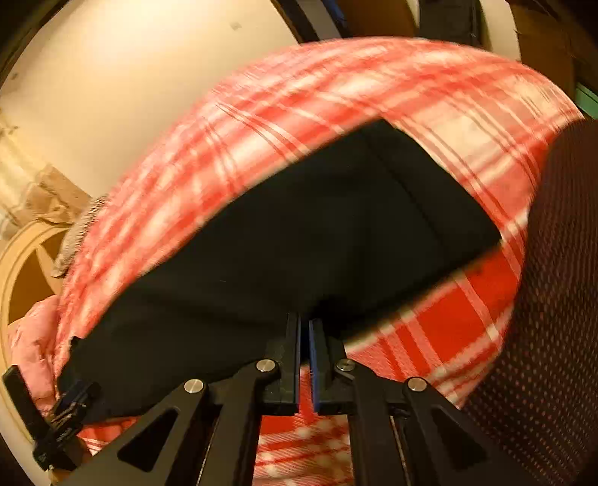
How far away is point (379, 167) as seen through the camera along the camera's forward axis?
0.155 meters

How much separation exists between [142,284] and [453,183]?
11.99 inches

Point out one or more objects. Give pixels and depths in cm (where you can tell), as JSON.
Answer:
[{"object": "dark mesh sleeve", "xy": [555, 300]}, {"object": "pants", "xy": [298, 231], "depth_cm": 16.0}]

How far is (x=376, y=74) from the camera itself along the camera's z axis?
26.8cm

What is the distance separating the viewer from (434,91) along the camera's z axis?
0.635 feet

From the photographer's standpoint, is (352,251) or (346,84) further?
(346,84)

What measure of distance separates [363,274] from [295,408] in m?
0.085

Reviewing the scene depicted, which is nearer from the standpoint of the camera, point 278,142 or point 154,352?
point 154,352

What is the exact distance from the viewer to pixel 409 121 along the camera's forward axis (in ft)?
0.610

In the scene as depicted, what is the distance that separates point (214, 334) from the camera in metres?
0.149

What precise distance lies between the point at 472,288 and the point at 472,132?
0.150 m

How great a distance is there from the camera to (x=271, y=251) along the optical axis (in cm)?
16.2

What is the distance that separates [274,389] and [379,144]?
6.91 inches

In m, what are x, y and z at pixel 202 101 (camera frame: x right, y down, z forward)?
(-0.504, -0.754, 0.984)

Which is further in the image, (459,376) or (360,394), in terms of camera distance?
(459,376)

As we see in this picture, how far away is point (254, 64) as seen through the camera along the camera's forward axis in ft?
3.179

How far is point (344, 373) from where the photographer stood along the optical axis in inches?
2.72

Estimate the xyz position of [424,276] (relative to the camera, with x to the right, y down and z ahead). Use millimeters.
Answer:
(69, 18, 115)
